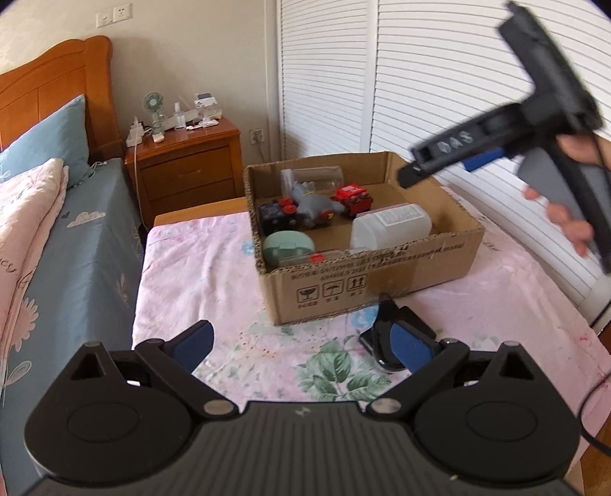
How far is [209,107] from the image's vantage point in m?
1.118

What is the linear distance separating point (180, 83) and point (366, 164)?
1.187 meters

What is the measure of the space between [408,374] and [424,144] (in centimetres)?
19.9

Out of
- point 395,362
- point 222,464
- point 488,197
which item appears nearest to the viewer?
point 222,464

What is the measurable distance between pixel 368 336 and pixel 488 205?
19.21 inches

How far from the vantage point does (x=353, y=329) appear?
279 mm

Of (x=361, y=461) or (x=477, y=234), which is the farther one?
(x=477, y=234)

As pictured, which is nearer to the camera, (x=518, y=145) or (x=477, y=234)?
(x=518, y=145)

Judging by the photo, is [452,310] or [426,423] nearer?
[426,423]

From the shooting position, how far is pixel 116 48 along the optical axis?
835mm

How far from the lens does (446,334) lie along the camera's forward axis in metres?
0.266

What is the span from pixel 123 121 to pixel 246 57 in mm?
697

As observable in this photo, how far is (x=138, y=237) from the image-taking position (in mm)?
930

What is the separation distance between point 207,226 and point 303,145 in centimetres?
104.6

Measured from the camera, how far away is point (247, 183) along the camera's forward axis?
0.369 m

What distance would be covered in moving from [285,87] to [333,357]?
4.647 ft

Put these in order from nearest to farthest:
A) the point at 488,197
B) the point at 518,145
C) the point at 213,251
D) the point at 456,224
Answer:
1. the point at 518,145
2. the point at 456,224
3. the point at 213,251
4. the point at 488,197

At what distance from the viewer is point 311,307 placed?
10.79 inches

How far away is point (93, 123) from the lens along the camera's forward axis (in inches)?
34.13

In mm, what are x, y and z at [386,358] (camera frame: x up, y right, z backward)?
(-89, 73, -229)

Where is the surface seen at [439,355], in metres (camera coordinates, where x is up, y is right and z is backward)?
(-0.033, 0.045, -0.081)

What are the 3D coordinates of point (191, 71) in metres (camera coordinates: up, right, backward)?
(0.910, -0.545, -1.109)

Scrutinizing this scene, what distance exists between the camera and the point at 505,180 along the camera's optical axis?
472 mm
